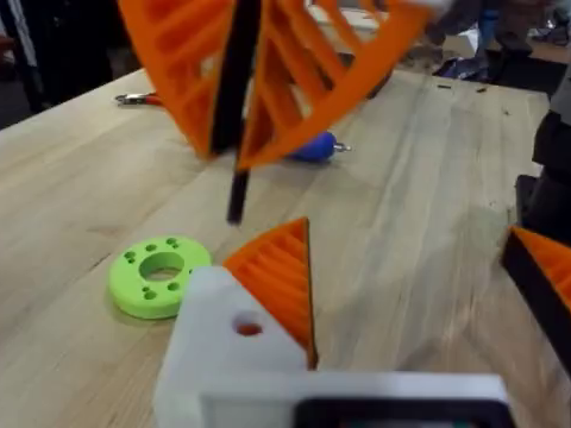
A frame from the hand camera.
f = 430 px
**what is distance of the white holder at (219, 345) to the camera
A) 20.4 cm B) 3.8 cm C) 6.6 cm D) 11.6 cm**
D

**For this image, is the camera closer to the thin black rod at (239, 131) or not, when compared with the spot at pixel (439, 182)?
A) No B) Yes**
B

**I want to know how far the spot at pixel (430, 243) is from the camera.
A) 94.6 cm B) 45.0 cm**
B

**Estimate depth: the spot at pixel (435, 303).
A) 38.1 cm B) 70.1 cm**
A

